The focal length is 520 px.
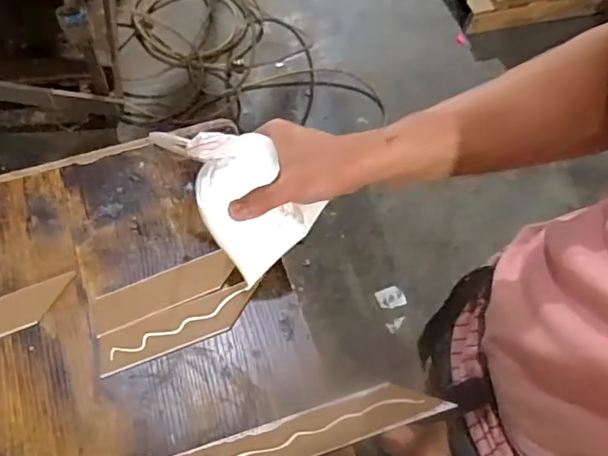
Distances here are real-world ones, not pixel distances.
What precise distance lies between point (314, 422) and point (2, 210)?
1.283ft

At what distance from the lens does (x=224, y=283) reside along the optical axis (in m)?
0.507

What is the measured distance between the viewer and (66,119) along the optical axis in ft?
5.838

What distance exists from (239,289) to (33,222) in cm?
23.6

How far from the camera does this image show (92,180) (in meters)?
0.563

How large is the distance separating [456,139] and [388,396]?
0.231 m

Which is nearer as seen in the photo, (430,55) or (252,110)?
(252,110)

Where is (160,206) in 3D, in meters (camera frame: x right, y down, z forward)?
(-0.156, -0.023, 0.551)

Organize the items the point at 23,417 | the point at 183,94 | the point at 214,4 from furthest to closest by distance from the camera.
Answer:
the point at 214,4
the point at 183,94
the point at 23,417

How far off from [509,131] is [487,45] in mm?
1989

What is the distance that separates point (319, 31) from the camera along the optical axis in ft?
7.126

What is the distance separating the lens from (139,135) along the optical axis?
1877 mm

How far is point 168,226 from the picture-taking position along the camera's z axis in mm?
540

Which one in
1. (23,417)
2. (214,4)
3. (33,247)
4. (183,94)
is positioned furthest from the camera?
(214,4)

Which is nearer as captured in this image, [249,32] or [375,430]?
[375,430]

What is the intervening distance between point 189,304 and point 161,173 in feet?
0.526

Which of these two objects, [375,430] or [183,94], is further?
[183,94]

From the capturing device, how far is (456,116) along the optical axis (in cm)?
46.7

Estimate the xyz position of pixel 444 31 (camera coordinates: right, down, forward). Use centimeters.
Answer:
(54.6, -77.8, 222.6)

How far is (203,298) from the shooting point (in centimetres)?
50.0

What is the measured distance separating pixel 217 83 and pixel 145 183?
4.806 feet

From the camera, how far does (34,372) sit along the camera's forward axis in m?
0.461

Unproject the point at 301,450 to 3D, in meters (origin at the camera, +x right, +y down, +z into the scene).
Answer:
(-0.003, 0.191, 0.439)
